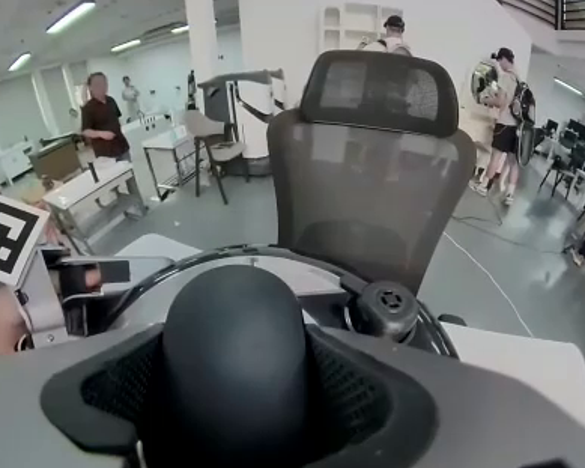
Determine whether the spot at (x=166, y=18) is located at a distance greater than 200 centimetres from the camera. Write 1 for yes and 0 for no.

1

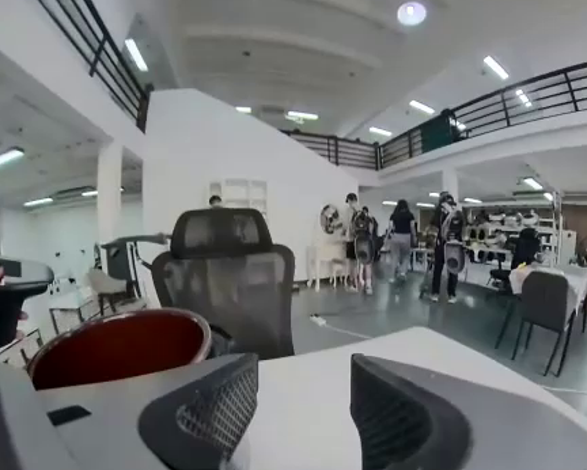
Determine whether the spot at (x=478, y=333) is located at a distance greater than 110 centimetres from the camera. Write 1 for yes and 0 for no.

1

